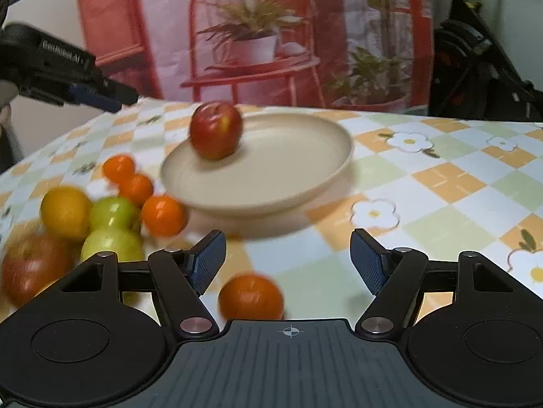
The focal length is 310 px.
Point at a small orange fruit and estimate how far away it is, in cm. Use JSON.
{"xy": [250, 296], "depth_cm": 14.9}
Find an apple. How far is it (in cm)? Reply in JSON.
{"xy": [215, 126], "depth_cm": 31.7}
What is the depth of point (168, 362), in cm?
4.5
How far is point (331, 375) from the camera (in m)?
0.044
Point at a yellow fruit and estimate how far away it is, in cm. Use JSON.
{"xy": [66, 204], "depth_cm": 21.5}
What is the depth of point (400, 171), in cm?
28.8
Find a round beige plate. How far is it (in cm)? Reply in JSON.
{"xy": [286, 158], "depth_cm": 32.9}
